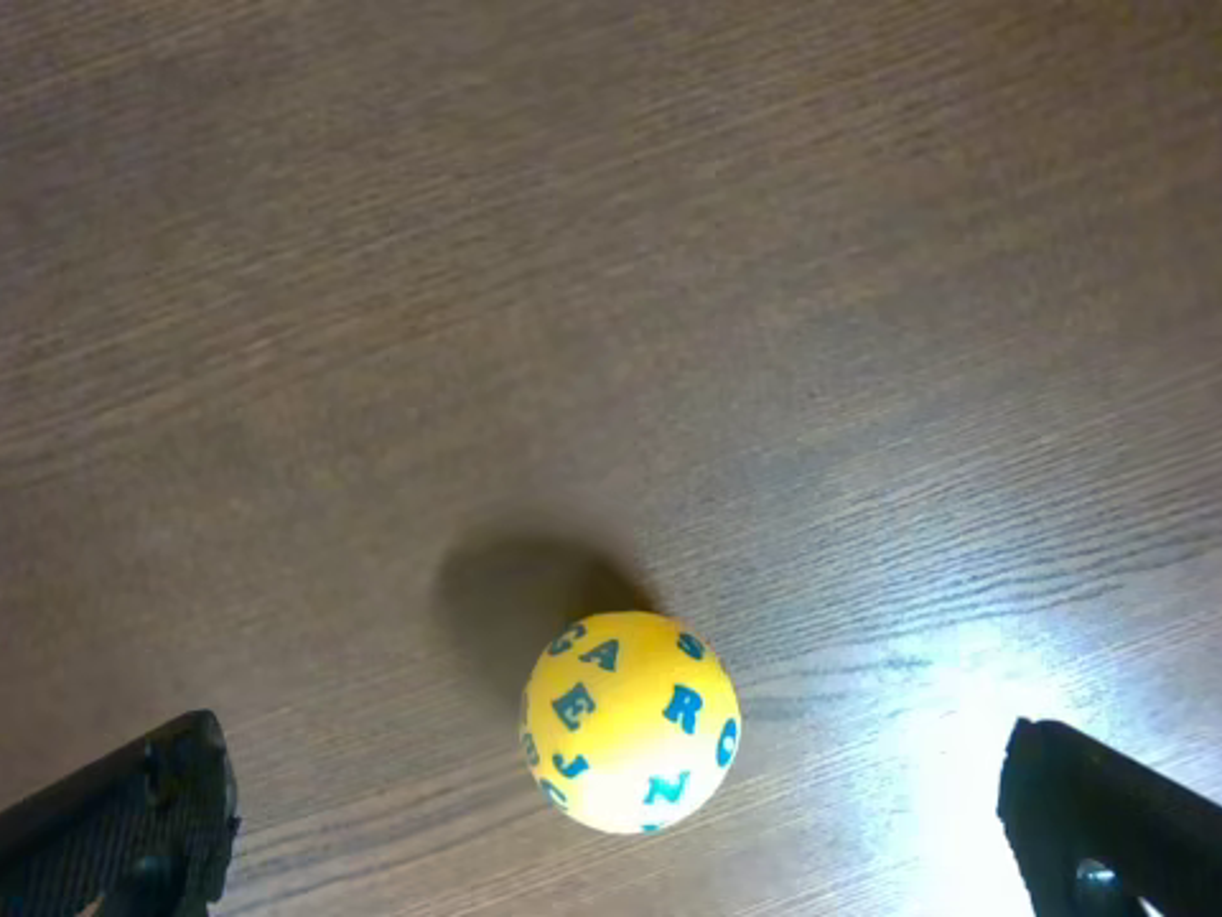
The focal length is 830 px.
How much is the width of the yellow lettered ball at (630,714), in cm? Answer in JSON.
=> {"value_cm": 6.3}
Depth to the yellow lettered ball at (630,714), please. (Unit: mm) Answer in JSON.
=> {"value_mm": 227}
